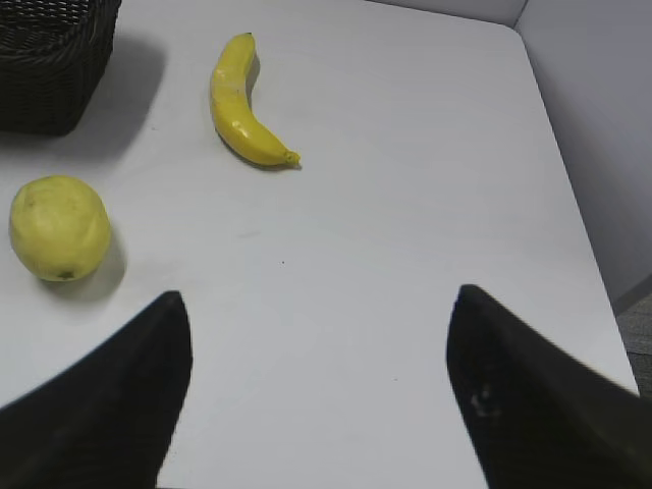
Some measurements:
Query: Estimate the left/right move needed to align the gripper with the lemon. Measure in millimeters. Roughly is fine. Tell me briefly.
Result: Should be 171 mm left.
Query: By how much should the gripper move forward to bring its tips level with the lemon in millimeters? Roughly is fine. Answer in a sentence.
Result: The lemon is 208 mm ahead.
